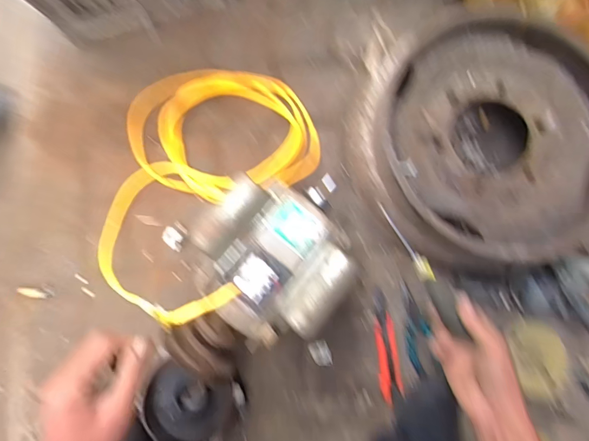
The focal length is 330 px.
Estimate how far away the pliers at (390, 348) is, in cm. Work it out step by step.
Edge pixels: (378, 289), (394, 407)
True span across the line of sight ≈ 20.8 cm
Span in pixels = sqrt((394 - 378)^2 + (407 - 289)^2) = 119 px
Depth = focal length * true span / span in pixels = 330 * 20.8 / 119 = 57.7 cm
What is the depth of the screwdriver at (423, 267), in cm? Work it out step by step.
Edge pixels: (380, 203), (454, 336)
True span across the line of sight ≈ 20.7 cm
Span in pixels = sqrt((454 - 380)^2 + (336 - 203)^2) = 152 px
Depth = focal length * true span / span in pixels = 330 * 20.7 / 152 = 44.9 cm
